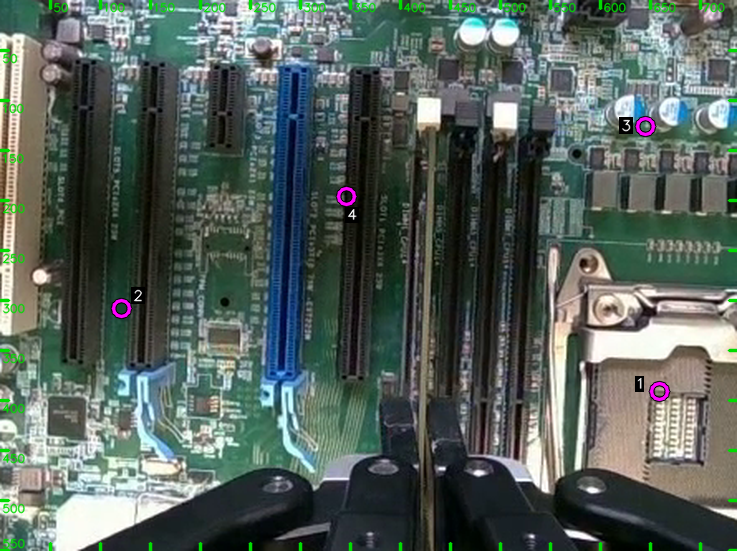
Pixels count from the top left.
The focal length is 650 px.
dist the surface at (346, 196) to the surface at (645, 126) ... 9.0 centimeters
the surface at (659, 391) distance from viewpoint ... 19.1 centimeters
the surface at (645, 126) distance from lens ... 18.8 centimeters
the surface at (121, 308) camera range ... 19.6 centimeters
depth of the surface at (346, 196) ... 18.8 centimeters
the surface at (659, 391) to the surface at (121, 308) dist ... 16.1 centimeters
